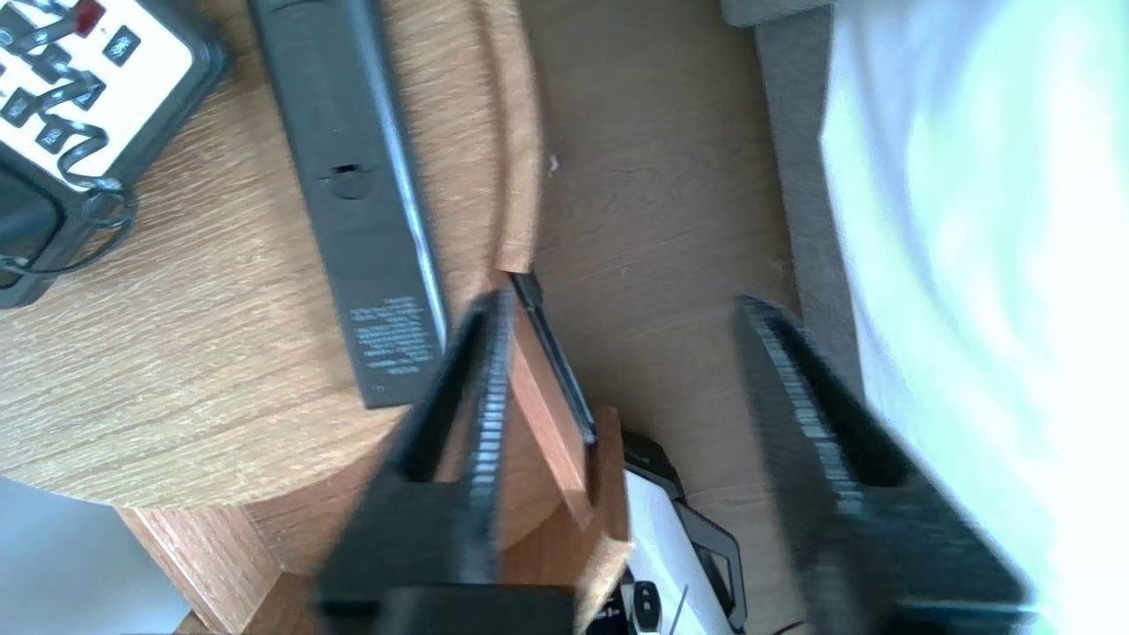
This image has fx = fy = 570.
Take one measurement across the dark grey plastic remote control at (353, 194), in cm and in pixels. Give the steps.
Physical span: about 4.6 cm
Opposite edges: (306, 208), (415, 177)
Apparent span = sqrt((415 - 306)^2 + (208 - 177)^2) = 113 px
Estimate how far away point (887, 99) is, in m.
0.393
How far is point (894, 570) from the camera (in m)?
0.068
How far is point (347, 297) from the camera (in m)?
0.245
